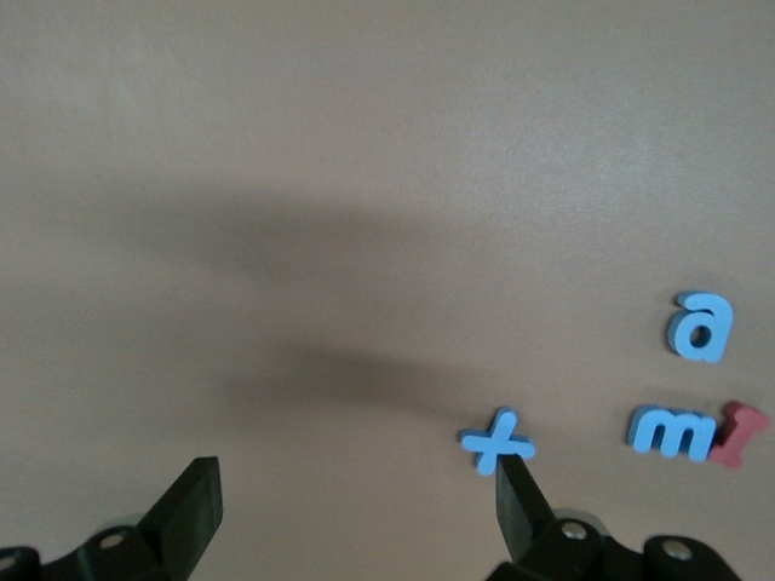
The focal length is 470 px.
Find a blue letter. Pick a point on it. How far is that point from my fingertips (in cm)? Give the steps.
Where the fingertips would meet: at (359, 463), depth ≈ 16.4 cm
Blue letter: at (706, 317), depth ≈ 21.8 cm
Forward = object depth - fingertip depth = 21.8 - 16.4 = 5.4 cm
Right of the fingertips ≈ 15.9 cm
Down from the fingertips ≈ -4.8 cm
Total distance = √(forward² + right² + down²) = √(5.4² + 15.9² + (-4.8)²) = 17.5 cm
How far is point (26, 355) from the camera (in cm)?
25.7
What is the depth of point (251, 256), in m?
0.235
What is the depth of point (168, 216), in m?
0.234
